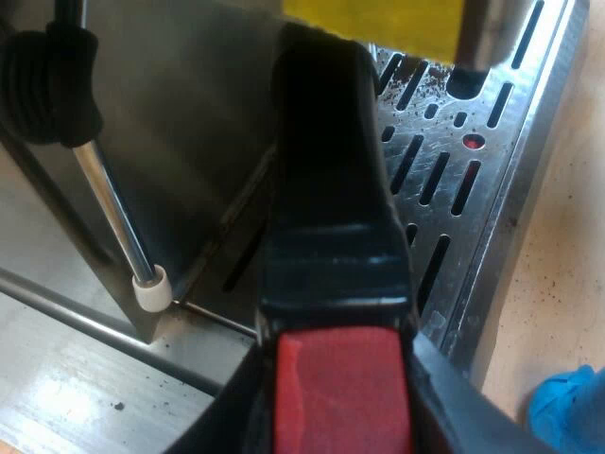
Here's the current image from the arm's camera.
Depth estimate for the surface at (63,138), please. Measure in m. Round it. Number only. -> 0.15
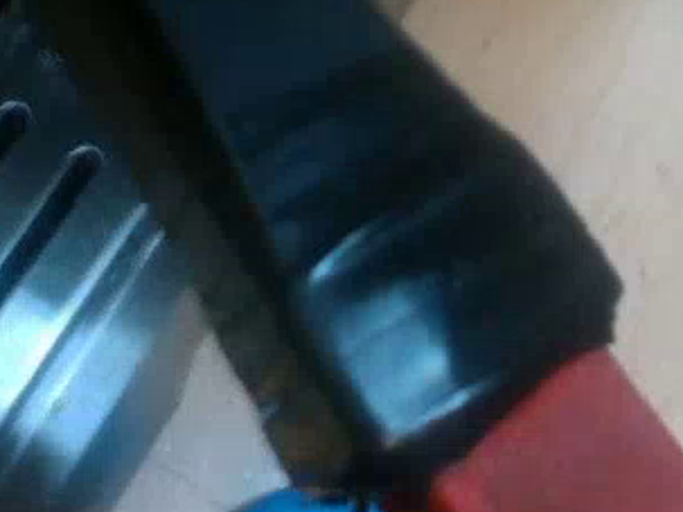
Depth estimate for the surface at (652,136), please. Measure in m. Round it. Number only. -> 0.34
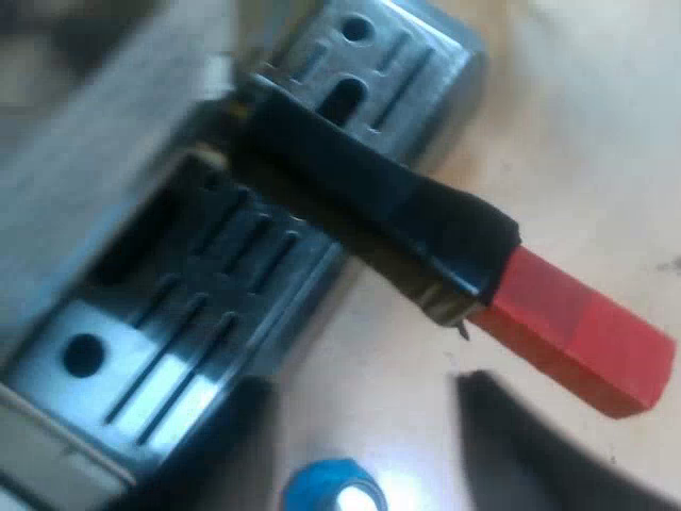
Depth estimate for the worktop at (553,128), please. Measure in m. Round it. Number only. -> 0.41
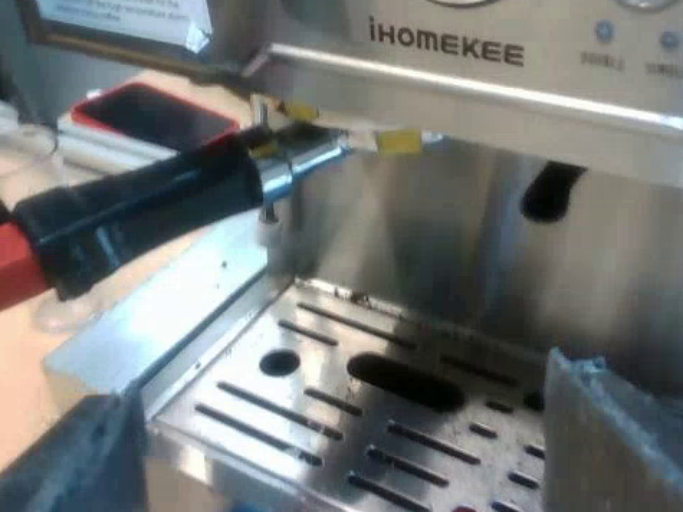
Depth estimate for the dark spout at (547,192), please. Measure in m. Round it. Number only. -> 0.27
